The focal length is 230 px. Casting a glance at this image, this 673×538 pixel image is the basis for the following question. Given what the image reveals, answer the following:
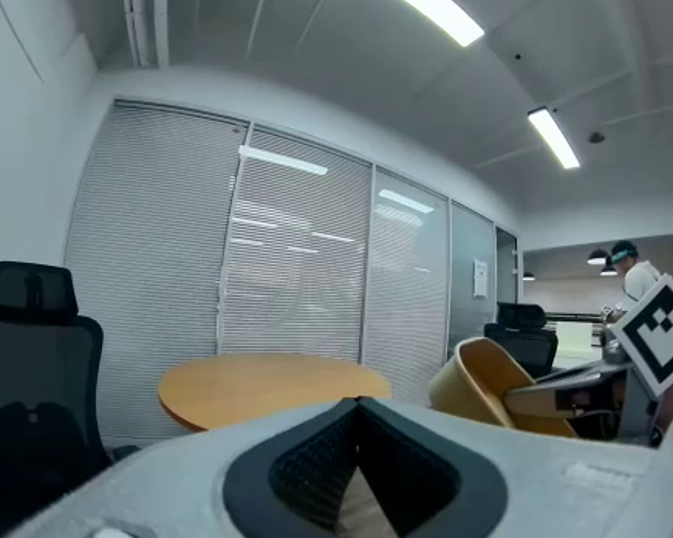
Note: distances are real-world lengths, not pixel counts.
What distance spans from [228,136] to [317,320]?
1527mm

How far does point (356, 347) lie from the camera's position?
1.852m

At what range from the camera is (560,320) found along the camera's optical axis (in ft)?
9.013

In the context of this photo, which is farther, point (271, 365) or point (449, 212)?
point (449, 212)

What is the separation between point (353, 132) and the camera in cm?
202.7

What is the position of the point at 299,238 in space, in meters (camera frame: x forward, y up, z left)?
(1.733, 0.224, 0.276)

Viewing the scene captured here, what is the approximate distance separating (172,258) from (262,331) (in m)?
0.750

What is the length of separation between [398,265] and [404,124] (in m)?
1.609

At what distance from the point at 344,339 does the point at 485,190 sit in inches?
117.05

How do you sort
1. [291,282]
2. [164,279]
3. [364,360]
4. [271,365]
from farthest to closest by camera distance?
[364,360], [291,282], [164,279], [271,365]

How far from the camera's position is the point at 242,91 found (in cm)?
160.2

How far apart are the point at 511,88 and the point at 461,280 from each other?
2.413 m

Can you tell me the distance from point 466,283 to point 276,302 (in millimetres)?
2197

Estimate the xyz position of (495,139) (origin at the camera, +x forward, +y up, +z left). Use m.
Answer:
(2.767, 1.980, -2.294)

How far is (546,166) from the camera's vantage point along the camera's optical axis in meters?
2.873

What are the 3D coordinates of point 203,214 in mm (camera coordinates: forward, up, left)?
(1459, 368, 883)

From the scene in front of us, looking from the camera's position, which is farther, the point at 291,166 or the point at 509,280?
the point at 509,280

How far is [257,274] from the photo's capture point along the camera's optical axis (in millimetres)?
1582

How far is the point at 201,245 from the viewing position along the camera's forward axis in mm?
1441

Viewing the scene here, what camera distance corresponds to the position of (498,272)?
302.5 cm

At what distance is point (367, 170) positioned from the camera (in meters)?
2.060

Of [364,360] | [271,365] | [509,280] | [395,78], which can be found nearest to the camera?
[271,365]

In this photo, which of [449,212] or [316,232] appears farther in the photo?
[449,212]
